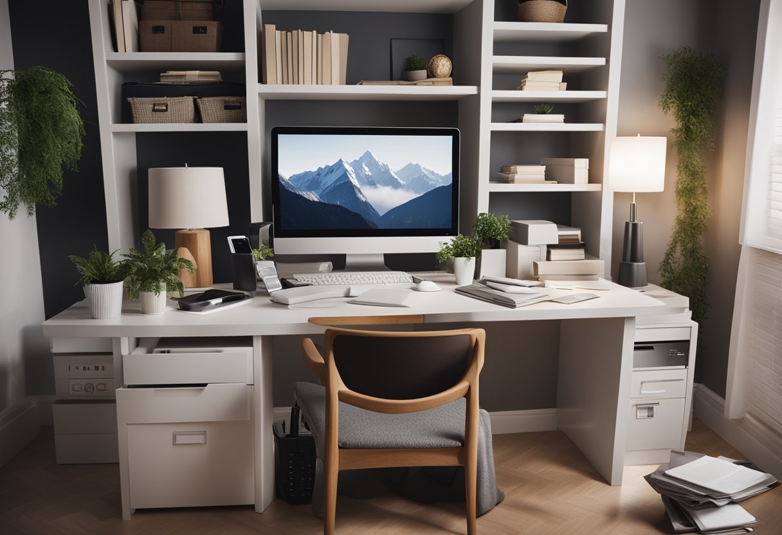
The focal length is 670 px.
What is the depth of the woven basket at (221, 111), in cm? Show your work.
Endpoints: (198, 109), (246, 109)
Real span ≈ 19.4 cm
Apparent span = 246 - 198 = 48 px
Depth = focal length · real span / apparent span = 670 · 19.4 / 48 = 270.8 cm
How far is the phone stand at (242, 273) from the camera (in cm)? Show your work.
Endpoints: (243, 253), (245, 291)
Real span ≈ 14.0 cm
Apparent span = √((245 - 243)² + (291 - 253)²) = 38 px
Depth = focal length · real span / apparent span = 670 · 14.0 / 38 = 246.8 cm
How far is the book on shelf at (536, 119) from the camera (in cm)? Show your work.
Endpoints: (515, 120), (564, 120)
Real span ≈ 20.7 cm
Apparent span = 564 - 515 = 49 px
Depth = focal length · real span / apparent span = 670 · 20.7 / 49 = 283.0 cm
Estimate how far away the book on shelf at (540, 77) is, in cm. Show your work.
Endpoints: (523, 76), (562, 76)
Real span ≈ 16.7 cm
Apparent span = 562 - 523 = 39 px
Depth = focal length · real span / apparent span = 670 · 16.7 / 39 = 286.9 cm
